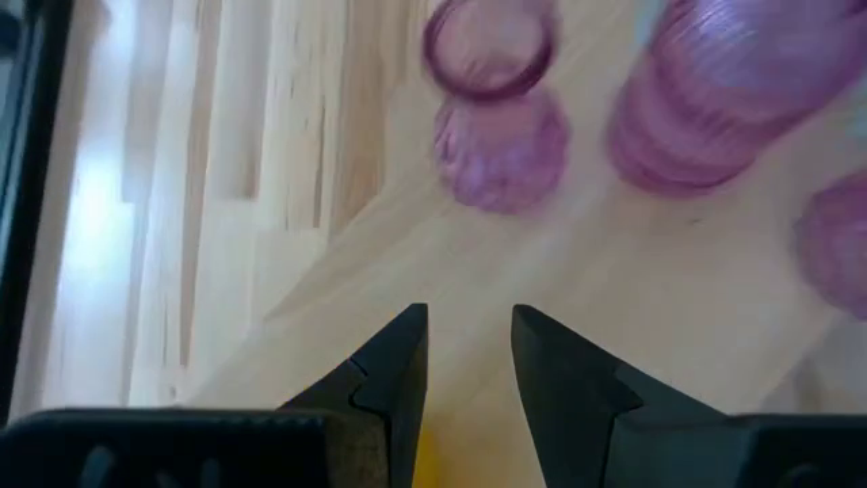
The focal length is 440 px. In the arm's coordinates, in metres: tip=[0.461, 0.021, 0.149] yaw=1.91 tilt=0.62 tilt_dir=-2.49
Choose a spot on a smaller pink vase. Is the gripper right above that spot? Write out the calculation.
Smaller pink vase: at (832, 224)
Going straight down, the gripper lands at: (512, 341)
Offset right in the image ≈ 0.132 m
Offset up in the image ≈ 0.043 m
Image right, in the arm's axes = (cos(yaw), sin(yaw)) = (cos(1.91), sin(1.91)) = (-0.333, 0.943)
Image up, in the arm's axes = (-sin(yaw), cos(yaw)) = (-0.943, -0.333)
Move = offset right × image right + offset up × image up = 0.132 × (-0.333, 0.943) + 0.043 × (-0.943, -0.333) = (-0.085, 0.110) m
Goal = tip + move = (0.461, 0.021) + (-0.085, 0.110) = (0.376, 0.131) m
Distance to move = √((-0.085)² + 0.110²) = 0.139 m
Lined up (within 0.02 m)? 0.139 ≥ 0.02, so no
